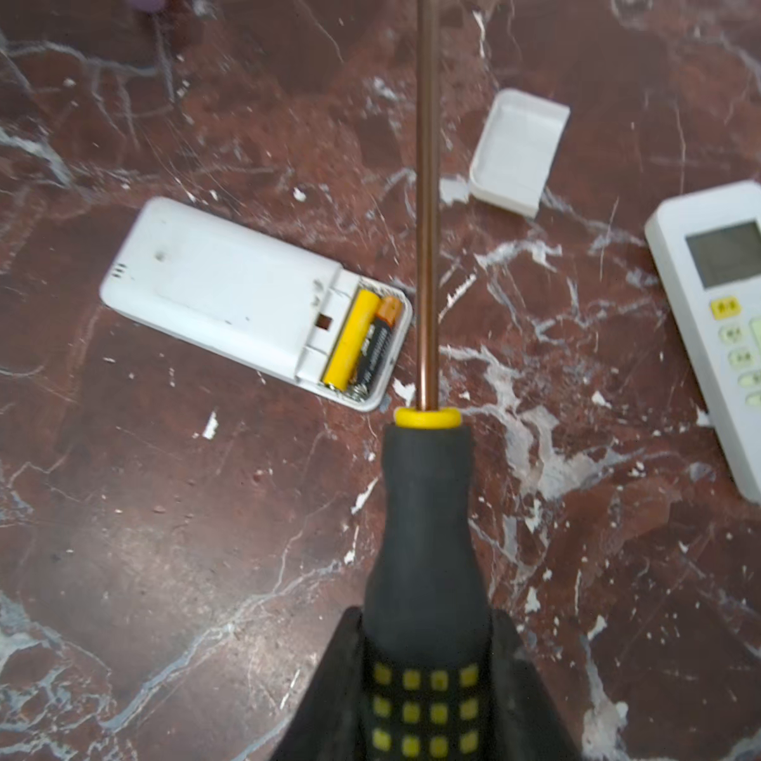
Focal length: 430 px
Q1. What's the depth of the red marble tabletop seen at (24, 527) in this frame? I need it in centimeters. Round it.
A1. 18 cm.

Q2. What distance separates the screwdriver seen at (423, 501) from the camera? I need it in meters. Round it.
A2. 0.08 m.

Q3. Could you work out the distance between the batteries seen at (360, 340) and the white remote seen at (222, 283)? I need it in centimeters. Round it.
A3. 6 cm.

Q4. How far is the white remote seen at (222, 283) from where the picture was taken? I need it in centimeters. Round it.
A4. 19 cm.

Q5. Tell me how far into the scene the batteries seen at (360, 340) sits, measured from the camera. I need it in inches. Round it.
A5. 7 in.

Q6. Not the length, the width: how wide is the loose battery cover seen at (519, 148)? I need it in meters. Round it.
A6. 0.04 m.

